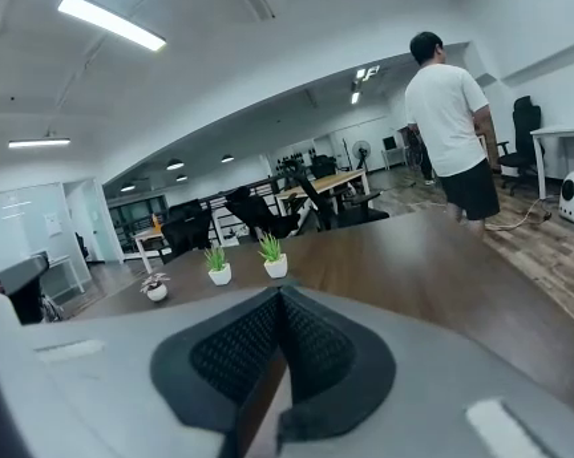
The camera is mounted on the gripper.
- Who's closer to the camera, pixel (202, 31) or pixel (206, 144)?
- pixel (202, 31)
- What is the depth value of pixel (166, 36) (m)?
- 1.72 m
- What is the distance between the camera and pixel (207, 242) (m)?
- 2.05 m
